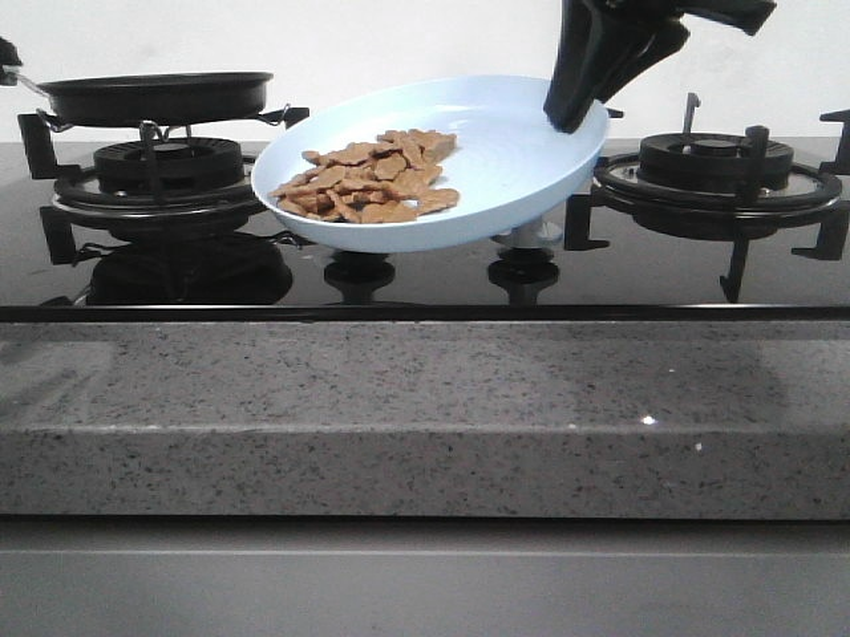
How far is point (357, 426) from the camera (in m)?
0.234
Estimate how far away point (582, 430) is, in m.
0.233
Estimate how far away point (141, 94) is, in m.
0.428
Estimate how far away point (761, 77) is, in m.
0.755
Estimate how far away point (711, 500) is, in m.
0.243
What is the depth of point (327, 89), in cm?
76.9
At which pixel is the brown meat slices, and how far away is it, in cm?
(393, 178), 33.0 cm
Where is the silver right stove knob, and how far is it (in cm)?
(529, 235), 34.6 cm
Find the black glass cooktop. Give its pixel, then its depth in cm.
(640, 242), 82.8 cm
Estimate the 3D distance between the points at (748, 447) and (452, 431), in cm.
10.6
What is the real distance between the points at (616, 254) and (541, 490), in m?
0.641
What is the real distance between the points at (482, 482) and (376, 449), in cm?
4.1
